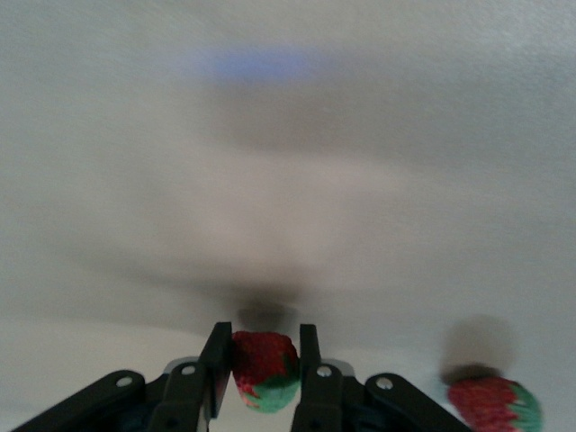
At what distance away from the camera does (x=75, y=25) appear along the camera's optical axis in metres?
0.110

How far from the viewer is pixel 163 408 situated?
0.304 ft

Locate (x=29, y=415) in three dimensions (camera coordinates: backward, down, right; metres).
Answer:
(-0.208, 0.119, -0.157)

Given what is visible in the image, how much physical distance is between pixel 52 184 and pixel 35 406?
152 mm

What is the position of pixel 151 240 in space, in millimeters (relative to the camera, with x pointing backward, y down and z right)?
(-147, 10, -59)

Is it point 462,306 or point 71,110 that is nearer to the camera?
point 71,110

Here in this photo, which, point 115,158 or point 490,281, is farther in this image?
point 490,281

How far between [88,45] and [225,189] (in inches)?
2.56

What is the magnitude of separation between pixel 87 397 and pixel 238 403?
0.113m

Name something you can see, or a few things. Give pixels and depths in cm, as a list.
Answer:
- small red strawberry (265,362): 13.9 cm

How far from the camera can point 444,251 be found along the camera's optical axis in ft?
0.476

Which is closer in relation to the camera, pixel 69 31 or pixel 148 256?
pixel 69 31

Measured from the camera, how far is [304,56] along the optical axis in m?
0.112

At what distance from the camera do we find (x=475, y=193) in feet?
0.434

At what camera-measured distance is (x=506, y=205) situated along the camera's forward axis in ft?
0.441

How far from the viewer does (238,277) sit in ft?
0.508

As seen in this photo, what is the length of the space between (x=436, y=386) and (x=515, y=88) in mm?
150

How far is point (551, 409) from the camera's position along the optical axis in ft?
0.619
